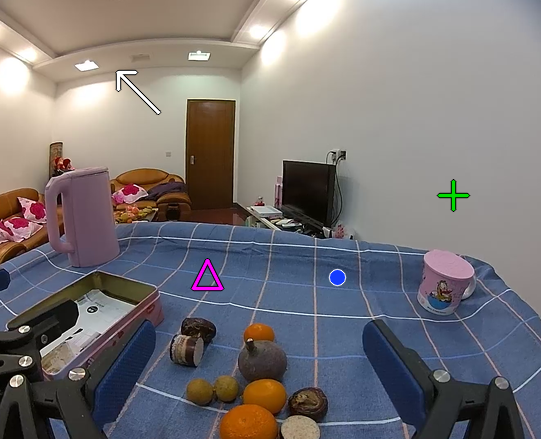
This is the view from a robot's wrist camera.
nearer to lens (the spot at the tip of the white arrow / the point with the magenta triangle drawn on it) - the point with the magenta triangle drawn on it
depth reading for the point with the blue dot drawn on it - 455 mm
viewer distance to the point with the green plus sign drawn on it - 920 mm
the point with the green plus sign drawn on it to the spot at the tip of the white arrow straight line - 4965 mm
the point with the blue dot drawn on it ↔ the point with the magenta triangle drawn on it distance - 244 mm
